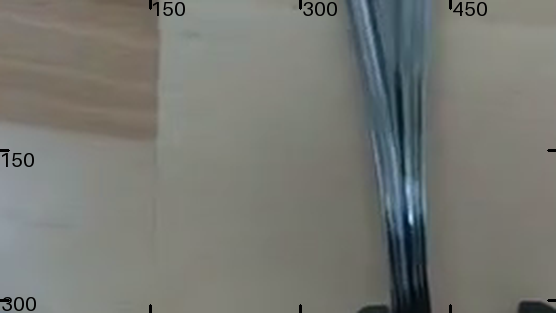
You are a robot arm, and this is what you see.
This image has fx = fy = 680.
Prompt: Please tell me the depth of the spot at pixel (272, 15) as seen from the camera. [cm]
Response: Approx. 10.6 centimetres

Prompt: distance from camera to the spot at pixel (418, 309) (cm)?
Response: Approx. 10.7 centimetres

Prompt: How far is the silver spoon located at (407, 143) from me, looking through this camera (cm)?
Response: Approx. 10.4 centimetres

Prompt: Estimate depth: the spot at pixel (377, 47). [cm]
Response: Approx. 10.4 centimetres

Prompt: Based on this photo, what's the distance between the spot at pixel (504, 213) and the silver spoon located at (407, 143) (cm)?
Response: Approx. 1.9 centimetres

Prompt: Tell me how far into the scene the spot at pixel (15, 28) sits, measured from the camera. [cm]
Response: Approx. 11.4 centimetres

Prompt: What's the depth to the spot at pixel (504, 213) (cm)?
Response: Approx. 10.3 centimetres

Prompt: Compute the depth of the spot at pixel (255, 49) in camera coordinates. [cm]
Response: Approx. 10.8 centimetres

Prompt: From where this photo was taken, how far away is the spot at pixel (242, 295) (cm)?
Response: Approx. 11.3 centimetres

